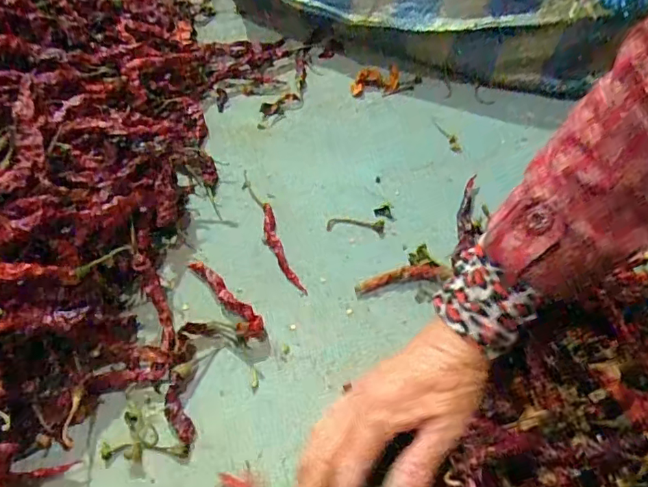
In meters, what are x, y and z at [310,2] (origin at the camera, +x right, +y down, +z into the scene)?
(-0.015, -0.267, 0.595)

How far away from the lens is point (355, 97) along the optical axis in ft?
1.88

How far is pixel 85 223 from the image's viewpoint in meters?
0.39

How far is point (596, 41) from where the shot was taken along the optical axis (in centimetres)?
49.5

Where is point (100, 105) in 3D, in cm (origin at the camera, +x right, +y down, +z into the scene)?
(-19.8, -12.2, 47.6)

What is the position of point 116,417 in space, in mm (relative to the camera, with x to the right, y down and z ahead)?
(-144, 120, 372)

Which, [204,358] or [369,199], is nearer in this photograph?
[204,358]

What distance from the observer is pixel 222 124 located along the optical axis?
0.56m

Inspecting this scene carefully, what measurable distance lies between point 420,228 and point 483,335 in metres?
0.17

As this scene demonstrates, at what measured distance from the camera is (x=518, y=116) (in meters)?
0.54

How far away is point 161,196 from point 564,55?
0.40m

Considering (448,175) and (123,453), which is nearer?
(123,453)

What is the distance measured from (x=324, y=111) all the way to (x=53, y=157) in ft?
0.89

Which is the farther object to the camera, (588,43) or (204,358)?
(588,43)

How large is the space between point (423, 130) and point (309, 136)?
0.377 feet

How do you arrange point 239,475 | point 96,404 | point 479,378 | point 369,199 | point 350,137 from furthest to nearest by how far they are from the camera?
point 350,137 → point 369,199 → point 96,404 → point 239,475 → point 479,378

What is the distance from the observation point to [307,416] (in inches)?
14.34

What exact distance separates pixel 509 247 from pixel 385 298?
0.14 meters

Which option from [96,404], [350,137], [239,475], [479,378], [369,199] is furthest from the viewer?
[350,137]

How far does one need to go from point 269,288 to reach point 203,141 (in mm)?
184

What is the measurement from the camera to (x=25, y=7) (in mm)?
499

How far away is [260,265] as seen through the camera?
0.45 m

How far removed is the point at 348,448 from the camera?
296 millimetres
